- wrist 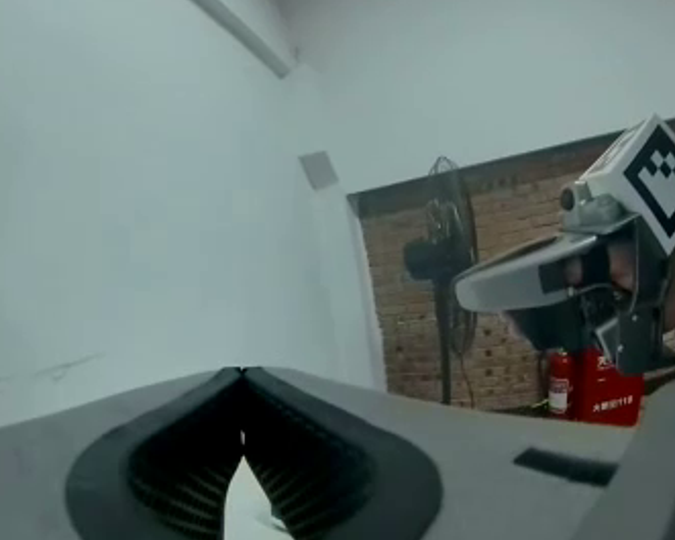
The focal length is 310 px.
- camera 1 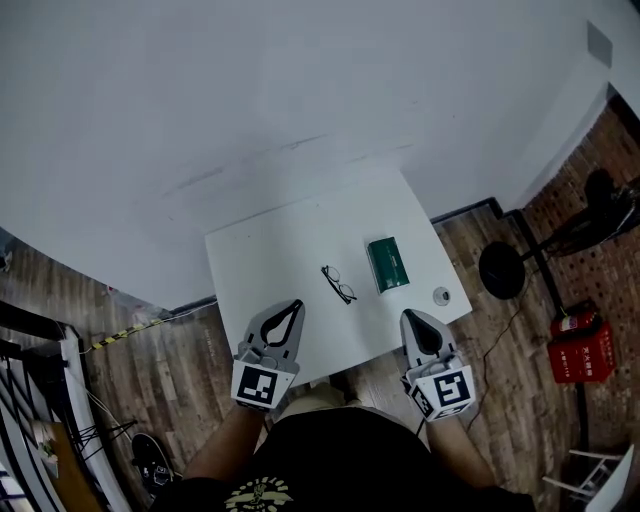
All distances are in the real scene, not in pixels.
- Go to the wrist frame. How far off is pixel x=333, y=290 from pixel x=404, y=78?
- approx 46.1 in
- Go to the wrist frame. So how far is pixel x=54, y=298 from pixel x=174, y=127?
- Roughly 20.5 in.
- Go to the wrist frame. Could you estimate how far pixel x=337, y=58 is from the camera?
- Approximately 60.1 in.
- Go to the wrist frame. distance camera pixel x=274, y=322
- I'd say 41.5 in.
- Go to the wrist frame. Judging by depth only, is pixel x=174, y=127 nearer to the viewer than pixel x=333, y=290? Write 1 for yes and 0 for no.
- 1
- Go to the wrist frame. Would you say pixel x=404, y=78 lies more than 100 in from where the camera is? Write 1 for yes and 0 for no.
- 0
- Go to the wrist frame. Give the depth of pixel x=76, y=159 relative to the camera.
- Close to 15.1 in.
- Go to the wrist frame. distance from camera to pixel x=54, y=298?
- It's about 13.6 in away.
